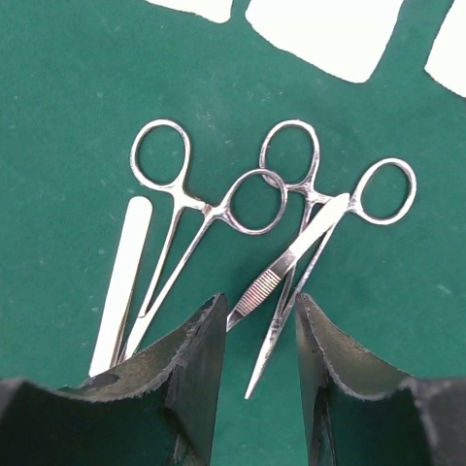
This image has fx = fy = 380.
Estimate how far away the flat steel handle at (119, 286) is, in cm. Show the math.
Real size ≈ 1.1 cm
Edges: (108, 284), (132, 290)
Size in the image = √((132 − 108)² + (290 − 284)²) = 25 px
Depth = focal length × real size / size in the image = 380 × 1.1 / 25 = 16.7 cm
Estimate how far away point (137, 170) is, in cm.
15.3
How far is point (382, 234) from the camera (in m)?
0.16
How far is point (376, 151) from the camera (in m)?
0.15
